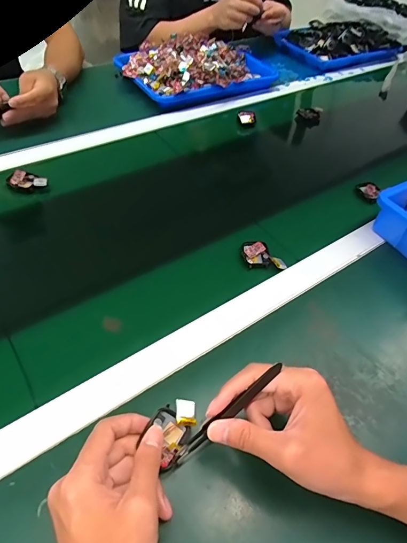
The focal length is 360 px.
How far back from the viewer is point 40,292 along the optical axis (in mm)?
878

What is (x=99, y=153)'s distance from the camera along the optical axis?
723 mm

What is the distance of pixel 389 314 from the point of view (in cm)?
46.1

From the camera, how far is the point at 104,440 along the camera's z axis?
276 mm

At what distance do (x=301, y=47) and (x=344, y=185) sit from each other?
56.1 centimetres

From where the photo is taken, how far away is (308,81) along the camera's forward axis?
0.900m

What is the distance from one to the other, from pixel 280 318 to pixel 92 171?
1.708ft

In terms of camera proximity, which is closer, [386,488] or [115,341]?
[386,488]

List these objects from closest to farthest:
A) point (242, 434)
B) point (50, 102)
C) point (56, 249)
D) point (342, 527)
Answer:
point (242, 434)
point (342, 527)
point (50, 102)
point (56, 249)

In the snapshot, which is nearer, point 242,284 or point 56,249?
point 242,284

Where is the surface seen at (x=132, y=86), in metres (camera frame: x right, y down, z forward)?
(-0.156, -0.408, 0.790)

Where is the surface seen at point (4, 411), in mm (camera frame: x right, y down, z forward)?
(-193, 136, 347)

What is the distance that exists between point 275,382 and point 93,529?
161 mm

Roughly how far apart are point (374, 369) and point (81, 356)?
327mm

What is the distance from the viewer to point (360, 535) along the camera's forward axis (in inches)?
12.33

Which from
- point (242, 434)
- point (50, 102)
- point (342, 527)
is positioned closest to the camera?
point (242, 434)

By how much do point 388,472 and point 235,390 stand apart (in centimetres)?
12.9

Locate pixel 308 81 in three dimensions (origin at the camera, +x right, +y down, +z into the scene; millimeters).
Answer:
(266, -478, 900)

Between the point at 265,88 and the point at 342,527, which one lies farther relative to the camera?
the point at 265,88

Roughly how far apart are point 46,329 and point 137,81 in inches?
23.08

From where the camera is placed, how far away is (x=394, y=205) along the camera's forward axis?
49.4cm

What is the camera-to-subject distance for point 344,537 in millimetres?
313

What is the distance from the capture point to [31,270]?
0.873m
